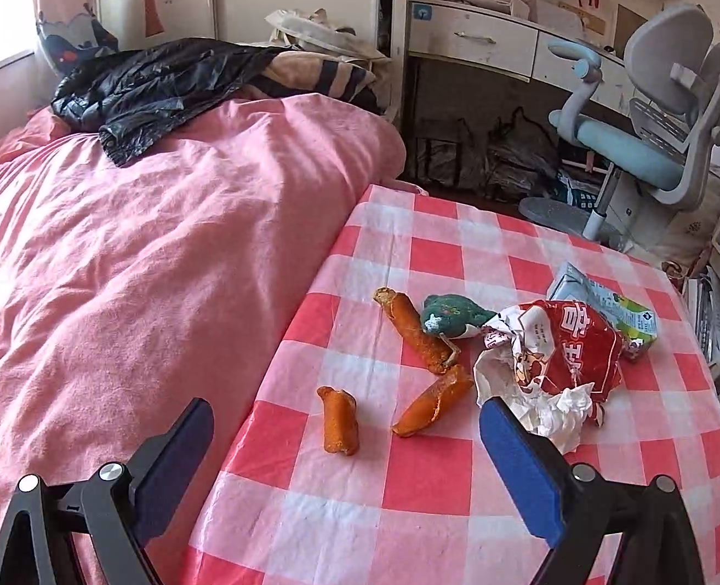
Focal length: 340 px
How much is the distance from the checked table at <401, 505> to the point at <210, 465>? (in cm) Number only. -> 12.3
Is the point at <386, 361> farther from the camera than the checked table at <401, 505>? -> yes
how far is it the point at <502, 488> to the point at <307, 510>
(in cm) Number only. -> 12.7
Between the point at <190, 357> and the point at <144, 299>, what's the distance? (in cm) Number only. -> 6.0
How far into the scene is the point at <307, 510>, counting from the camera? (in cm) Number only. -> 16.8
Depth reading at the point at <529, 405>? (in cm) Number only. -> 22.1
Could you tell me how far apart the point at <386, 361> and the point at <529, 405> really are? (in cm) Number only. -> 11.6
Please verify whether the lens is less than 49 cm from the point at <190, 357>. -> yes
